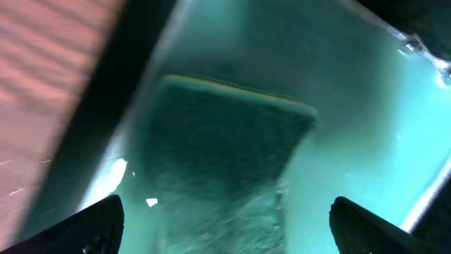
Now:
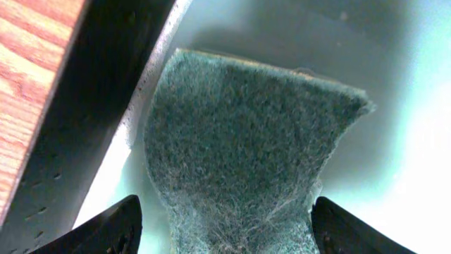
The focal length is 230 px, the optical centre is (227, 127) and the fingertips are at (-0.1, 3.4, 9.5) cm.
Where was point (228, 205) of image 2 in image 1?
[208, 202]
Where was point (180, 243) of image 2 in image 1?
[168, 236]
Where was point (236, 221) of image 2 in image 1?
[214, 215]
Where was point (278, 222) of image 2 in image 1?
[249, 216]
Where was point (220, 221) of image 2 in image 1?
[202, 216]
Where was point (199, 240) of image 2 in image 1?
[185, 233]
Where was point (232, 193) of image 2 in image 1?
[212, 192]
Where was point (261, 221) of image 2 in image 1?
[235, 215]
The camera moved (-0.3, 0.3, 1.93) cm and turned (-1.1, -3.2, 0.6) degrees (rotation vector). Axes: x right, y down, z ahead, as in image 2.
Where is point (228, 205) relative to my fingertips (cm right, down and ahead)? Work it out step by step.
Same point in image 1: (208, 202)
Lens distortion: small
With the camera's turn undone = (208, 202) rotated by (1.1, 3.2, -0.6) degrees = (222, 197)
Shift in y = 197 - 205 = -8 px, too small to triangulate
Depth by eye ≈ 7.7 cm
Right of the camera = (x - centre x) * depth / focal length = (228 - 227) * 7.7 / 230 = 0.0 cm
Down from the camera = (y - centre y) * depth / focal length = (205 - 127) * 7.7 / 230 = 2.6 cm
Offset = (right, down, depth) - fingertips = (0.0, 2.6, 7.7) - (-0.1, 3.4, 9.5) = (0.1, -0.8, -1.8) cm
If I closed now, would that point be between the fingertips? maybe
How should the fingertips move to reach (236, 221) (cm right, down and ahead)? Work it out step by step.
Same point in image 1: (214, 215)
Lens distortion: small
With the camera's turn undone = (214, 215) rotated by (1.1, 3.2, -0.6) degrees = (228, 210)
Shift in y = 210 - 221 = -11 px
Pixels from centre = 210 - 127 = 83 px
Depth = (focal length * move down - pixels from centre * move ahead) / shift = (230 * 0.3 - 83 * 1.93) / (-11) = (69 - 160.19) / (-11) = -91.19 / (-11) = 8.3 cm
Right of the camera = (x - centre x) * depth / focal length = (236 - 227) * 8.3 / 230 = 0.3 cm
Down from the camera = (y - centre y) * depth / focal length = (221 - 127) * 8.3 / 230 = 3.4 cm
Offset = (right, down, depth) - fingertips = (0.3, 3.4, 8.3) - (-0.1, 3.4, 9.5) = (0.4, 0.0, -1.2) cm
If I closed now, would that point be between the fingertips? yes
